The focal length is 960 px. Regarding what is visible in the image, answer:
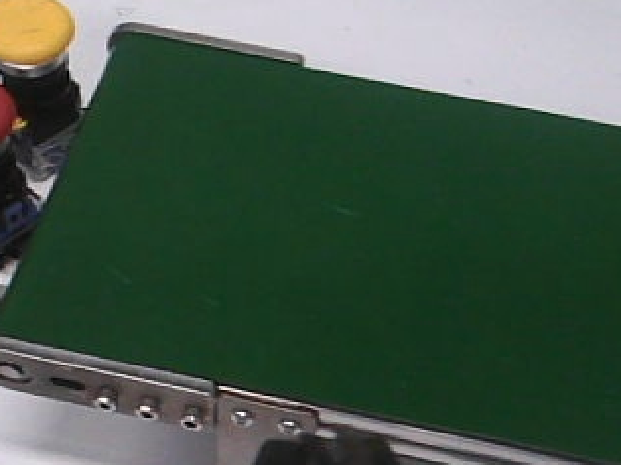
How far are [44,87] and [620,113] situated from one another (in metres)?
0.281

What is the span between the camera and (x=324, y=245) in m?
0.344

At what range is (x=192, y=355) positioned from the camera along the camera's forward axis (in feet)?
1.025

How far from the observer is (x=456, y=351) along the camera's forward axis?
1.055 feet

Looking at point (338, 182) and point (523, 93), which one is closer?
point (338, 182)

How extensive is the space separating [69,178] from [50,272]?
0.139 ft

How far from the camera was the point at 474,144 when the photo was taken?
0.378m

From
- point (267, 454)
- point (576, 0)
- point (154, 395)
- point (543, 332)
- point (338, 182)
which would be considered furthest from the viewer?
point (576, 0)

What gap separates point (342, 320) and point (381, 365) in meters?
0.021

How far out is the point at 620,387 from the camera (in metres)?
0.318

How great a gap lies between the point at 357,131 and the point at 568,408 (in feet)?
0.441

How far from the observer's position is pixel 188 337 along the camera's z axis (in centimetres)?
31.6

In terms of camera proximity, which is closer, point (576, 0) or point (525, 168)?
point (525, 168)

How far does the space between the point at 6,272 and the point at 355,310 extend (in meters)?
0.164

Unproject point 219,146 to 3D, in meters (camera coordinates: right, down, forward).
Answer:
(-0.034, -0.032, 0.368)

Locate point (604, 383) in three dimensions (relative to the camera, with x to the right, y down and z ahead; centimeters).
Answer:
(9.8, 5.0, 31.8)

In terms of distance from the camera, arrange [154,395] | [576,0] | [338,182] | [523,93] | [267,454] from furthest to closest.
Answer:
[576,0], [523,93], [338,182], [154,395], [267,454]

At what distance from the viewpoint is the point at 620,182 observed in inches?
14.66

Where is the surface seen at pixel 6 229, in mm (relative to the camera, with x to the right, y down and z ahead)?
(-123, -1, 396)

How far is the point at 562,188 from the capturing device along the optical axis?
0.368m

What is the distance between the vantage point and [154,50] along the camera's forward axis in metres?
0.394

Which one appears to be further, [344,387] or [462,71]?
[462,71]

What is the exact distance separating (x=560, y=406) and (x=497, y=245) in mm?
66
